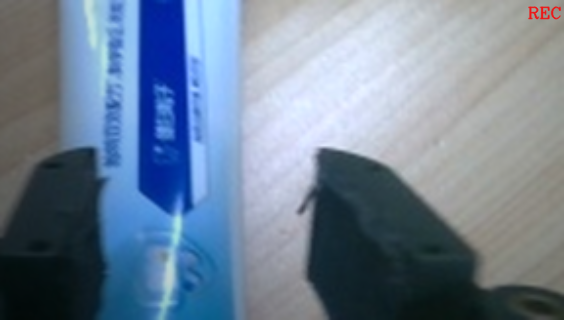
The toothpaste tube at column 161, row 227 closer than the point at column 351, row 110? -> yes
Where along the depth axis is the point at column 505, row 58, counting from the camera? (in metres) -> 0.199
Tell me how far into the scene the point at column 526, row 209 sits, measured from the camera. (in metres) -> 0.178
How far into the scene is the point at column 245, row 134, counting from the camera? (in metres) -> 0.174
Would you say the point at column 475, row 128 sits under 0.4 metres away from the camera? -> yes
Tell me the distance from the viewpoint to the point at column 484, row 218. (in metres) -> 0.175
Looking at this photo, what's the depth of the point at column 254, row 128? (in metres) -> 0.175
